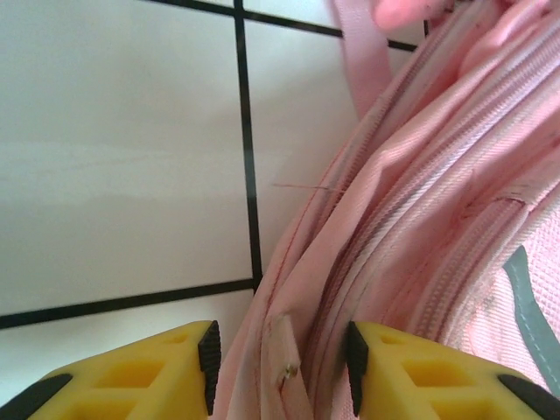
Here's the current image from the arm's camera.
**Question:** Along the direction of approach, how far does the bag at column 420, row 175 lie ahead of the tips?
**Answer:** 0.9 in

**Question:** is the bag at column 420, row 175 on the gripper's right side
**Answer:** Yes

**Question:** How far do you have to raise or lower the gripper, in its own frame, to point straight at the bag at column 420, row 175?
**Answer:** Up 1.5 in

